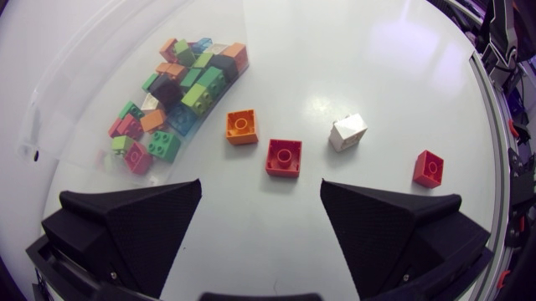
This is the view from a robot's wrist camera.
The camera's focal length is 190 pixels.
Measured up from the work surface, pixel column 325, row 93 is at 0.0 cm.
